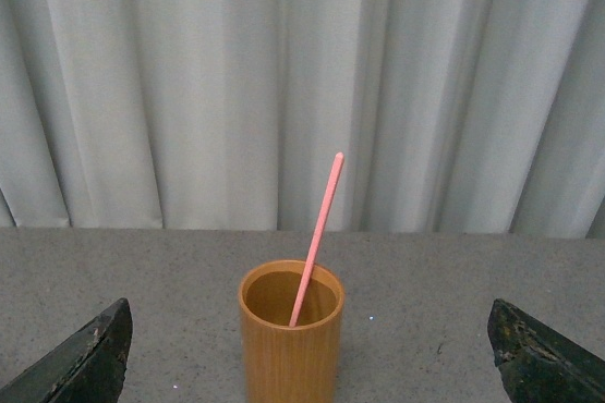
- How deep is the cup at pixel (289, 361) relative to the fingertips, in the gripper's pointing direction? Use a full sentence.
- The axial distance from the jaws to the cup at pixel (289, 361) is 5.8 inches.
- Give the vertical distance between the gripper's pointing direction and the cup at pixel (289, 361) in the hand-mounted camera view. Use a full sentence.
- In the wrist view, the vertical jog that puts the tool tip in line with the cup at pixel (289, 361) is 7.3 inches down.
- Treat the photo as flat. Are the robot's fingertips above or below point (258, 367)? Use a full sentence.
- The robot's fingertips appear above point (258, 367) in the photo.
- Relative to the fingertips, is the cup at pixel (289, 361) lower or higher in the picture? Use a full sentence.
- The cup at pixel (289, 361) is lower in the picture.
